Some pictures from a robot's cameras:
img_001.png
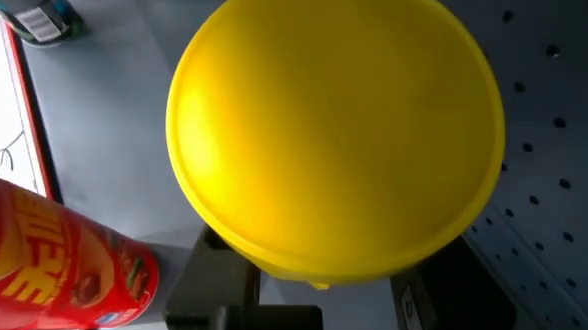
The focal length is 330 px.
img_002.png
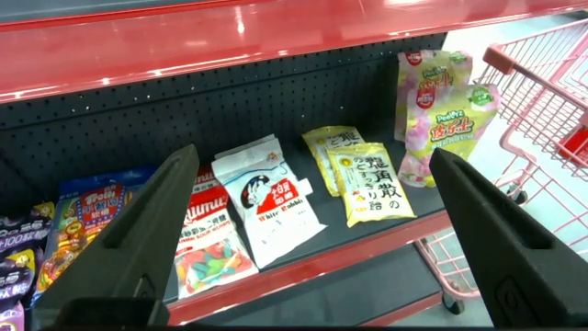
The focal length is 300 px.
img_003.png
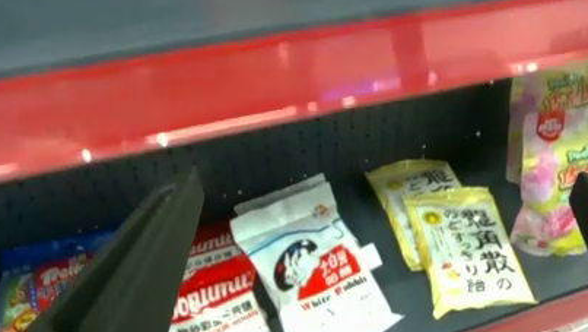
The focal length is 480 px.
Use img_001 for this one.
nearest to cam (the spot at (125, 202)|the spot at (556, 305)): The spot at (556, 305).
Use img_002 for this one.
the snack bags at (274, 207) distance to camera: 53.1 centimeters.
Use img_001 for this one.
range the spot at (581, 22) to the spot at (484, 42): 4.7 centimeters.
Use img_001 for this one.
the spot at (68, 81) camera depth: 33.9 centimeters.
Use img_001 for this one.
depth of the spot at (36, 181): 29.2 centimeters.
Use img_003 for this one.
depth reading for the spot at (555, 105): 63.5 centimeters.
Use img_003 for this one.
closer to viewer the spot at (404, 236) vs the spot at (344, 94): The spot at (344, 94).
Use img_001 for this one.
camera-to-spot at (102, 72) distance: 34.5 centimeters.
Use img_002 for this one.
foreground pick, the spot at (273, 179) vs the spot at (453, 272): The spot at (273, 179).
